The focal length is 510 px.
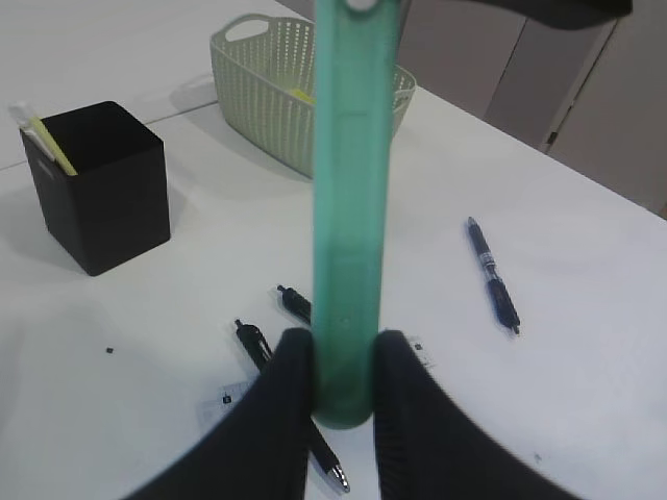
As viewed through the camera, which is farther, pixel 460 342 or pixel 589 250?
pixel 589 250

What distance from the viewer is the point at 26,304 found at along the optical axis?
38.1cm

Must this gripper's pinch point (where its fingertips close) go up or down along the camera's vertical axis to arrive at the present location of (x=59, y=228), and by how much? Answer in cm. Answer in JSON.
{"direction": "up", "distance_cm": 3.9}

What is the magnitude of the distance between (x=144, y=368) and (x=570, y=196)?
1.613 ft

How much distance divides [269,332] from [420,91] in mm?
469

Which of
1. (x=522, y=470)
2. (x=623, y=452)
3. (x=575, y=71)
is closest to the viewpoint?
(x=522, y=470)

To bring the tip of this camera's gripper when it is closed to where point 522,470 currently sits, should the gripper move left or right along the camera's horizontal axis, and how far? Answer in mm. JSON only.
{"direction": "right", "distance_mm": 22}

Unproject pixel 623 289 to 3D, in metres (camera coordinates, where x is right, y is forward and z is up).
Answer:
(0.280, 0.499, -0.054)

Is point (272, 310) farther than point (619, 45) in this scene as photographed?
No

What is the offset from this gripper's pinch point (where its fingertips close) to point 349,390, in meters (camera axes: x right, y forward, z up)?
(0.001, -0.007, 0.001)

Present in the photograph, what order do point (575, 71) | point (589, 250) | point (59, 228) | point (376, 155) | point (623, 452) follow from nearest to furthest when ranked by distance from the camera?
point (376, 155), point (623, 452), point (59, 228), point (589, 250), point (575, 71)

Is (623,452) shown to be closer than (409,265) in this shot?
Yes

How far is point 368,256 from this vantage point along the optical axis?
0.343ft

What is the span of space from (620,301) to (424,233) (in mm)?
192

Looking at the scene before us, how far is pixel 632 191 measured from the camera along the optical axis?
1.516 m

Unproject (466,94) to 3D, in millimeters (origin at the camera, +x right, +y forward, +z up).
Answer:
(436, 1693, 456)

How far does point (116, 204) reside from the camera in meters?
0.379

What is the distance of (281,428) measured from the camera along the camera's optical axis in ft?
0.259

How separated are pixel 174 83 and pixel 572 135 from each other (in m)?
1.267

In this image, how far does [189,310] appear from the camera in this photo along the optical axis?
1.311 feet

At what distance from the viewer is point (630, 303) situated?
19.16 inches

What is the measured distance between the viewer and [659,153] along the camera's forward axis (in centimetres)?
141.4

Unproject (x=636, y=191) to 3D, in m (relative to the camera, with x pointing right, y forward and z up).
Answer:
(0.881, 1.508, 0.122)

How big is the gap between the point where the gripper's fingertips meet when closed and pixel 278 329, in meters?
0.288

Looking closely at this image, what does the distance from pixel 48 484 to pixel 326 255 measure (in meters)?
0.289

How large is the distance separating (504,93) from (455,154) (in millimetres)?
1103

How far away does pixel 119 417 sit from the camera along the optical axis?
33.2 cm
